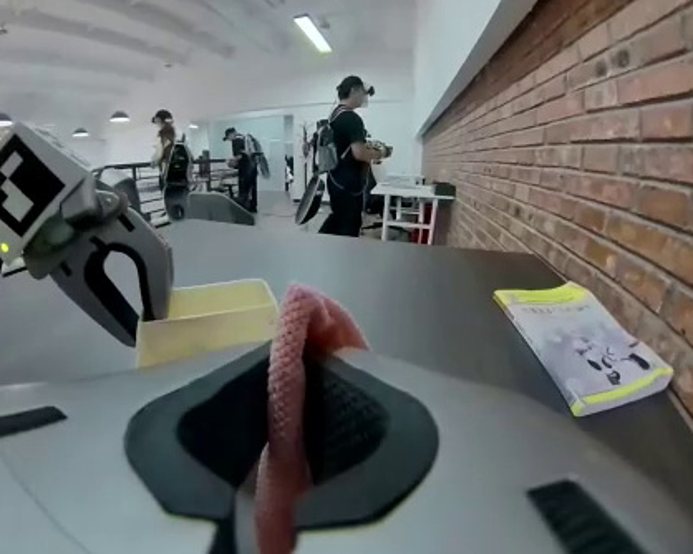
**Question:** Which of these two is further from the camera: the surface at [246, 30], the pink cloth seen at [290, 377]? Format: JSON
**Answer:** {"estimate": "surface at [246, 30]"}

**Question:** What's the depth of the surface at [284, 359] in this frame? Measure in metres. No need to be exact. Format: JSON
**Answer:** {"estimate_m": 0.09}

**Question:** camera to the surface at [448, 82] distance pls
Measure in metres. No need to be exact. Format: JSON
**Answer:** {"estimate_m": 1.16}

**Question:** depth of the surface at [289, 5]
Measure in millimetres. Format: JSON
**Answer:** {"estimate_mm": 1793}

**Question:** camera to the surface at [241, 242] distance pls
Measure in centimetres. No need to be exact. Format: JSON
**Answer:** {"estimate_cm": 67}

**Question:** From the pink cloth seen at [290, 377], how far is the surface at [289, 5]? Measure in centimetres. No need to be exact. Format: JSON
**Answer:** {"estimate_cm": 366}

